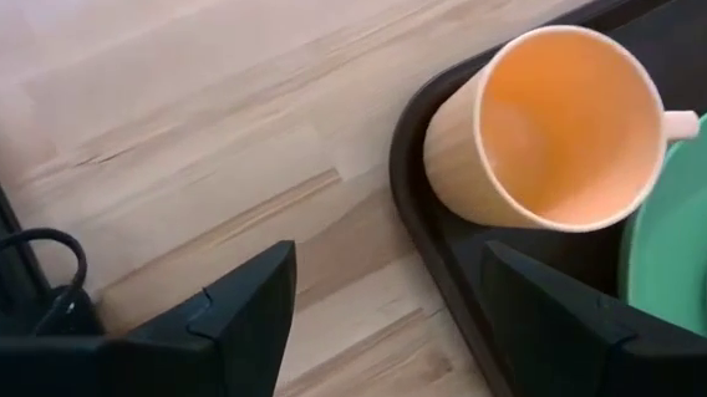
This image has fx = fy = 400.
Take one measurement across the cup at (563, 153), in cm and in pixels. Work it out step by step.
Physical span ≈ 8.4 cm
Endpoints: (477, 74), (629, 213)
Span in pixels = √((629 - 477)² + (213 - 74)²) = 206 px
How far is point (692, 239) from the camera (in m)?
0.260
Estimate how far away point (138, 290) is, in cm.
22.5
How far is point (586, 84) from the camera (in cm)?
19.1
